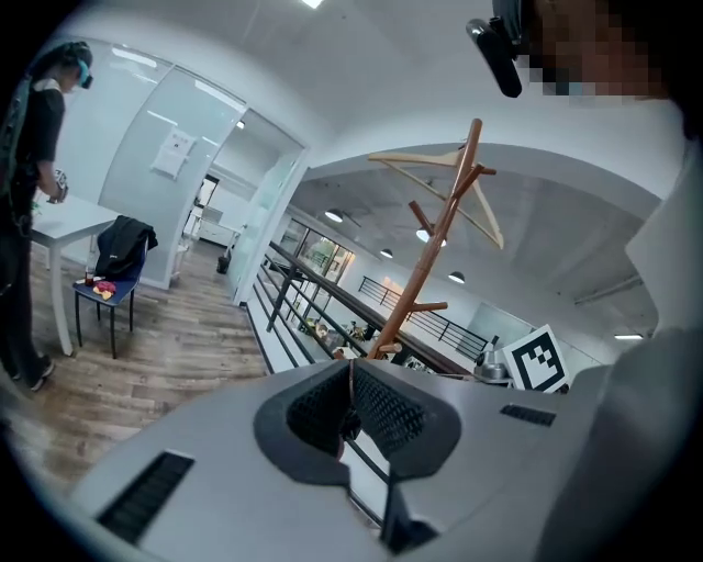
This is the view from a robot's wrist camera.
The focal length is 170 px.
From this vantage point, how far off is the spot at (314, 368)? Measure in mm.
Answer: Approximately 91mm.
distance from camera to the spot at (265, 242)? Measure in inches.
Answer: Approximately 82.7in.
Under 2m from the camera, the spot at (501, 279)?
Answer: No.
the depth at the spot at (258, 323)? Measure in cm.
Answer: Approximately 187.7cm.
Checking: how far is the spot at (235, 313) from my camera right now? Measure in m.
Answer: Approximately 1.943m.
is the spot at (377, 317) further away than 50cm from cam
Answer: Yes.
